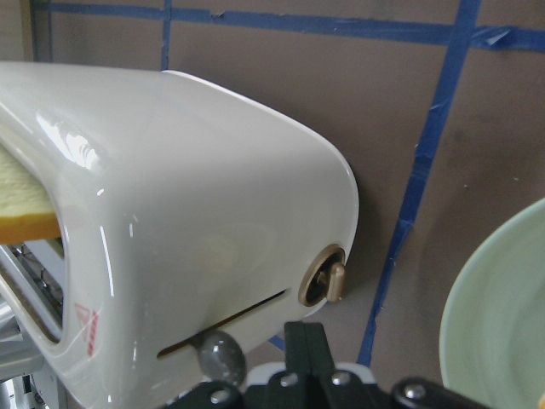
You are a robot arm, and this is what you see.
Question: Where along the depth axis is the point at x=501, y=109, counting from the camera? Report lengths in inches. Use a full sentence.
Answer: The range from the camera to the point at x=501, y=109 is 7.5in.

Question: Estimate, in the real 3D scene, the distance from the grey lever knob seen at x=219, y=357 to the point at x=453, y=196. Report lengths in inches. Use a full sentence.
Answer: Between the grey lever knob seen at x=219, y=357 and the point at x=453, y=196, the distance is 5.8in.

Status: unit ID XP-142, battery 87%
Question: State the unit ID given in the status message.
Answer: XP-142

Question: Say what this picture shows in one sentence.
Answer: A close-up of a glossy white toaster with bread in it, beside a pale green dish on a brown surface marked with blue tape.

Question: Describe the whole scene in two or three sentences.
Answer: A shiny white toaster with a slice of bread sticking out of its top lies at the left, with its slot, lever and a bronze-coloured dial facing the lower right. Part of a pale green round dish is at the right edge, and black gripper parts with metal screws are at the bottom. The brown surface underneath is crossed by strips of blue tape.

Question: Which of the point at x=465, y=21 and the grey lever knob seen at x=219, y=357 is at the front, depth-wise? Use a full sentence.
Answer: Comparing how far the point at x=465, y=21 and the grey lever knob seen at x=219, y=357 are from the camera, the nearer is the grey lever knob seen at x=219, y=357.

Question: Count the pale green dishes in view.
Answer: One

